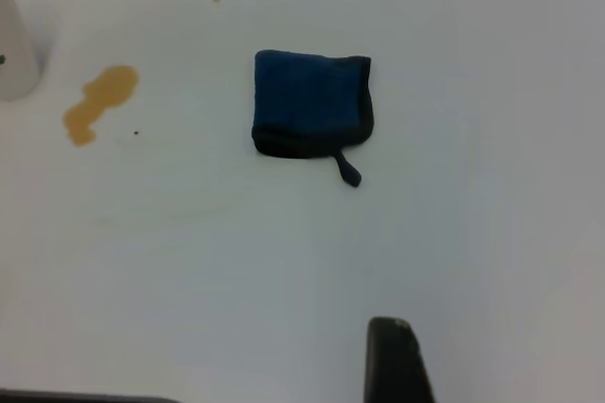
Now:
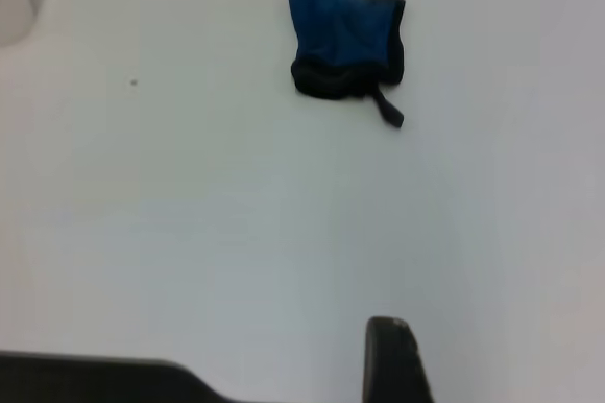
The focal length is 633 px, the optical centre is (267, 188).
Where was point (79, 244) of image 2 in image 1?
[80, 287]
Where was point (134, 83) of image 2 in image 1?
[133, 132]
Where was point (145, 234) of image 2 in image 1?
[143, 276]
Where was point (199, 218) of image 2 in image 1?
[195, 260]
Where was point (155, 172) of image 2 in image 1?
[153, 216]
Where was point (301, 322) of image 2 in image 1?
[295, 358]
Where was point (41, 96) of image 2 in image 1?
[45, 147]
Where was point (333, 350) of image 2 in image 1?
[326, 385]
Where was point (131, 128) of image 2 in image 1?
[131, 175]
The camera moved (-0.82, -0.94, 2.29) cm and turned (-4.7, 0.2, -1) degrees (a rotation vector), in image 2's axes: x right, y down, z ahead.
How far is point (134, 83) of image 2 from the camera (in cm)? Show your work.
In image 1: (133, 132)
Lens distortion: small
Corrected for the turn = (133, 132) rotated by (4.7, -0.2, 1) degrees = (131, 77)
Disparity in y = 77 - 83 = -6 px, too small to triangulate
Depth ~ 57.5 cm
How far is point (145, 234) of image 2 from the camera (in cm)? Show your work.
In image 1: (143, 276)
Lens distortion: small
Corrected for the turn = (143, 276) rotated by (4.7, -0.2, 1) degrees = (141, 221)
Disparity in y = 221 - 234 = -13 px
Pixels from centre = 221 - 188 = 33 px
Depth = (focal length * move down - pixels from centre * move ahead) / disparity = (633 * (-0.94) - 33 * 2.29) / (-13) = (-595.02 - 75.57) / (-13) = -670.59 / (-13) = 51.6 cm
